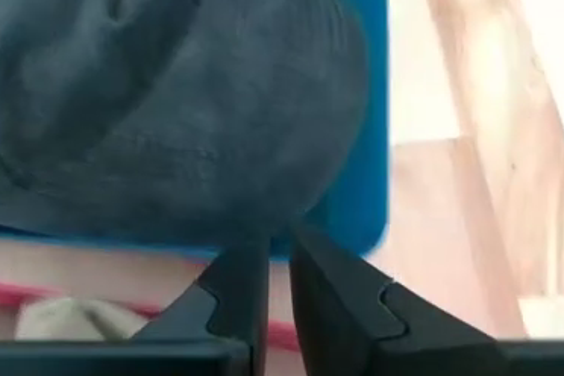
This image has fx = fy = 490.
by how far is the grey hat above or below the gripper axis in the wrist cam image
up 1.3 in
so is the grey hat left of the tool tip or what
yes
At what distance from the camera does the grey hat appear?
5.6 in
